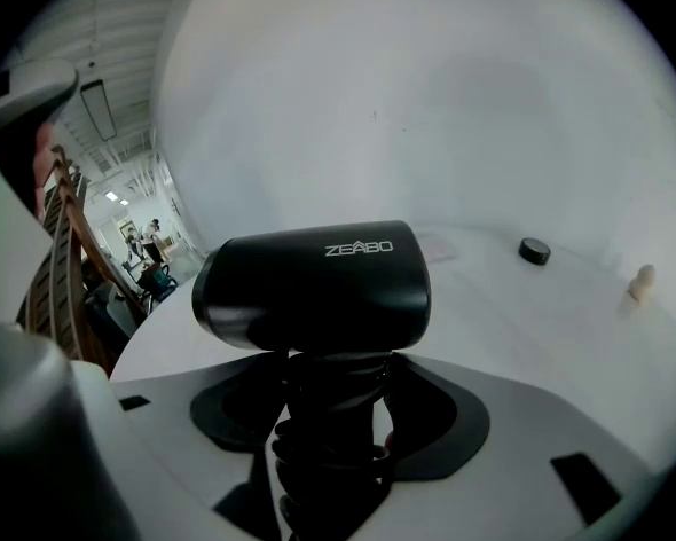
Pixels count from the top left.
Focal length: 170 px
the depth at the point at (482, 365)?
Roughly 4.0 inches
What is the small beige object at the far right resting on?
It is resting on the white surface.
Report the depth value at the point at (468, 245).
Roughly 8.9 inches
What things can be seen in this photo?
There is a black cylindrical device with white lettering, a small round black object, a small beige object, a white surface, a brown slatted structure, and a room with ceiling lights in the background.
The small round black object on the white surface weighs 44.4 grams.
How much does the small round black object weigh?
It weighs 44.4 grams.
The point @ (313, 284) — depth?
Roughly 3.2 inches
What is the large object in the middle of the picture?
It is a black, rounded cylindrical device with the word ZEABO on it.
